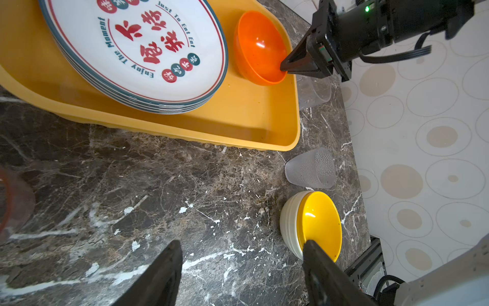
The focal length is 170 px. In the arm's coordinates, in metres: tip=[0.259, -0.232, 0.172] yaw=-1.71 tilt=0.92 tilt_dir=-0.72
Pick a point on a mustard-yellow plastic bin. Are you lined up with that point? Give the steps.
Mustard-yellow plastic bin: at (248, 117)
Where the gripper would land if lowered vertically: (165, 223)
Error right in the picture ≈ 0.133 m
Error up in the picture ≈ 0.175 m
Picture right, in the arm's axes = (cos(yaw), sin(yaw)) = (cos(-1.71), sin(-1.71)) = (-0.139, -0.990)
Picture up, in the arm's axes = (-sin(yaw), cos(yaw)) = (0.990, -0.139)
Move = error right × picture right + error up × picture up = 0.133 × (-0.139, -0.990) + 0.175 × (0.990, -0.139) = (0.155, -0.156) m
Goal = tip + move = (0.259, -0.232) + (0.155, -0.156) = (0.414, -0.388) m
Distance to move = √(0.155² + (-0.156)²) = 0.220 m
Lined up (within 0.02 m)? 0.220 ≥ 0.02, so no
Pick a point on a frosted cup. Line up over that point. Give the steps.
Frosted cup: at (309, 169)
Where the gripper would land if lowered vertically: (165, 223)
Error right in the picture ≈ 0.224 m
Error up in the picture ≈ 0.079 m
Picture right, in the arm's axes = (cos(yaw), sin(yaw)) = (cos(-1.71), sin(-1.71)) = (-0.139, -0.990)
Picture up, in the arm's axes = (-sin(yaw), cos(yaw)) = (0.990, -0.139)
Move = error right × picture right + error up × picture up = 0.224 × (-0.139, -0.990) + 0.079 × (0.990, -0.139) = (0.047, -0.233) m
Goal = tip + move = (0.259, -0.232) + (0.047, -0.233) = (0.306, -0.465) m
Distance to move = √(0.047² + (-0.233)²) = 0.238 m
Lined up before the move (within 0.02 m)? 0.238 ≥ 0.02, so no
